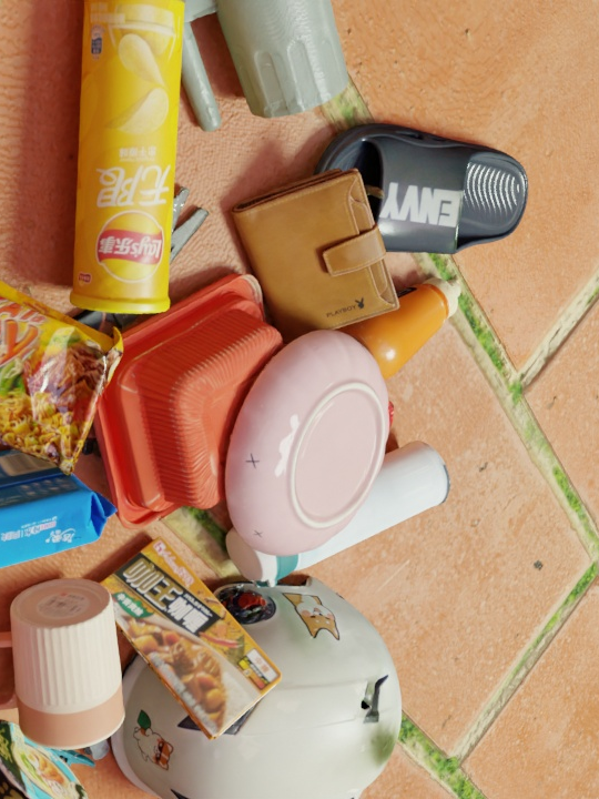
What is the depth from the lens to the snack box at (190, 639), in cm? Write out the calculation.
Opposite edges: (124, 563), (246, 713)
Actual size across the view ≈ 15.7 cm
Size in pixels = √((246 - 124)² + (713 - 563)²) = 193 px
Focal length ≈ 1020 px
Depth = focal length · actual size / size in pixels = 1020 · 15.7 / 193 = 83.0 cm
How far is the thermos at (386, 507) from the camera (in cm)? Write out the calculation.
Opposite edges: (233, 563), (444, 461)
Actual size across the view ≈ 21.6 cm
Size in pixels = √((444 - 233)² + (563 - 461)²) = 234 px
Depth = focal length · actual size / size in pixels = 1020 · 21.6 / 234 = 94.2 cm
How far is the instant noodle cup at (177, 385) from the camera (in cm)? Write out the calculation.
Opposite edges: (228, 274), (132, 525)
Actual size across the view ≈ 21.2 cm
Size in pixels = √((228 - 132)² + (525 - 274)²) = 269 px
Depth = focal length · actual size / size in pixels = 1020 · 21.2 / 269 = 80.4 cm
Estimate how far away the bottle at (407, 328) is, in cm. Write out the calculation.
Opposite edges: (372, 356), (456, 282)
Actual size across the view ≈ 10.1 cm
Size in pixels = √((456 - 372)² + (356 - 282)²) = 112 px
Depth = focal length · actual size / size in pixels = 1020 · 10.1 / 112 = 92.0 cm
